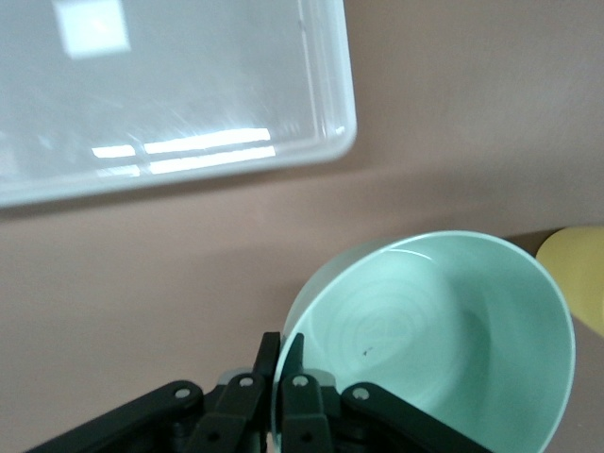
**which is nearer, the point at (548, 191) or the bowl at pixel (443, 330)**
The bowl at pixel (443, 330)

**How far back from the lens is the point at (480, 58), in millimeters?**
248 millimeters

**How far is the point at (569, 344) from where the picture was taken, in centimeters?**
14.0 centimeters

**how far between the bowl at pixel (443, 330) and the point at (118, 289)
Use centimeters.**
23.1 centimeters

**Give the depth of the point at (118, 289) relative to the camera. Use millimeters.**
276 millimeters

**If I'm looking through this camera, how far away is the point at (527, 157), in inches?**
10.1 inches

